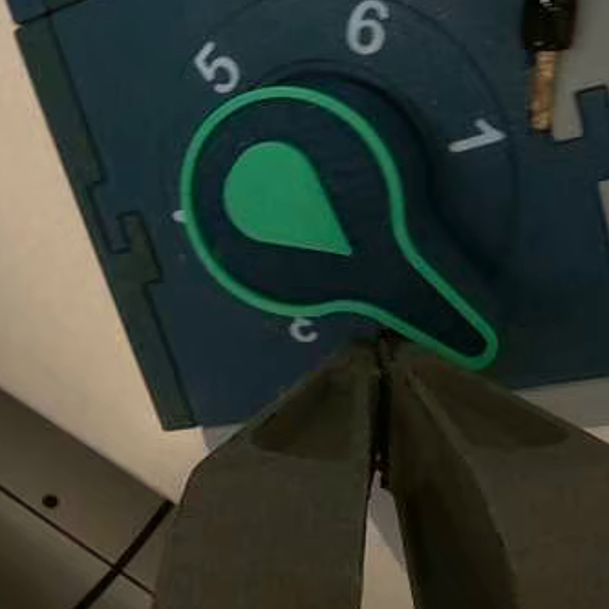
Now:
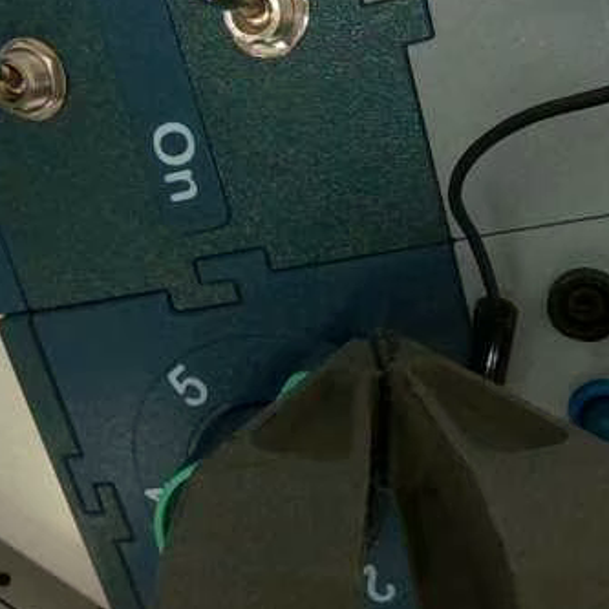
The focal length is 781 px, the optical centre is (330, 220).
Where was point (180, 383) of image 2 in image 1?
[208, 67]
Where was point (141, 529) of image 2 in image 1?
[170, 264]
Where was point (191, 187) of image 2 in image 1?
out of view
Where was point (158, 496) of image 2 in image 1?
[188, 216]
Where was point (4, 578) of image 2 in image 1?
[52, 500]
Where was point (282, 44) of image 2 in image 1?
out of view
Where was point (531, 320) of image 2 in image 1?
out of view
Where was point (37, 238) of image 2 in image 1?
out of view
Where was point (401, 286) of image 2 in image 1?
out of view
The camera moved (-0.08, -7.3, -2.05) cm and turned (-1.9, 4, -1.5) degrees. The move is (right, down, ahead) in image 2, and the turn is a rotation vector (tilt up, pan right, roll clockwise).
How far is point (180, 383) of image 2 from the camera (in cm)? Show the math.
Match in image 1: (208, 67)
Lens distortion: small
Corrected for the turn = (208, 67) rotated by (1.9, -4, 1.5) degrees = (155, 34)
Shift in y = 34 - 383 = -349 px
Pixels from centre = 34 - 220 = -186 px
Depth = (focal length · move down - pixels from centre · move ahead) / shift = (781 · (-7.3) - (-186) · (-2.05)) / (-349) = (-5701.3 - 381.3) / (-349) = -6082.6 / (-349) = 17.4 cm
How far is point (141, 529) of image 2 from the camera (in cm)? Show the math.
Match in image 1: (170, 264)
Lens distortion: small
Corrected for the turn = (170, 264) rotated by (1.9, -4, 1.5) degrees = (112, 234)
Shift in y = 234 - 529 = -295 px
Pixels from centre = 234 - 220 = 14 px
Depth = (focal length · move down - pixels from centre · move ahead) / shift = (781 · (-7.3) - 14 · (-2.05)) / (-295) = (-5701.3 - (-28.7)) / (-295) = -5672.6 / (-295) = 19.2 cm
